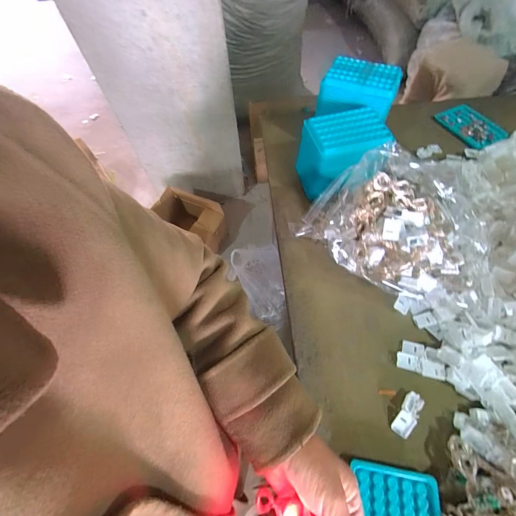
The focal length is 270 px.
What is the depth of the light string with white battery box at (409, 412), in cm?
33.9
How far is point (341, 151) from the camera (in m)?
0.430
